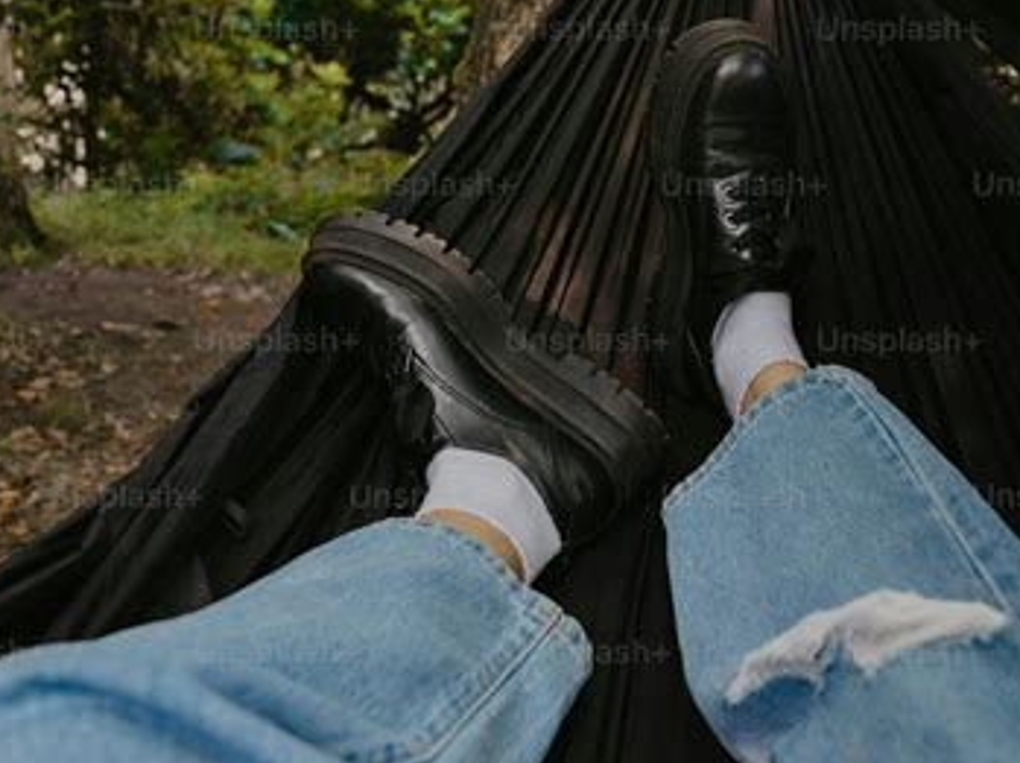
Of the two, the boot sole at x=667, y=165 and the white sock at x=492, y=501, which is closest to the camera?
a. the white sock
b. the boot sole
a
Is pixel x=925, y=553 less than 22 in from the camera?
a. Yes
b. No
b
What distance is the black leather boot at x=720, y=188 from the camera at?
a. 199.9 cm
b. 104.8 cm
b
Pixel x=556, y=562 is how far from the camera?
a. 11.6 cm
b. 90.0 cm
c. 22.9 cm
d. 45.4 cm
b
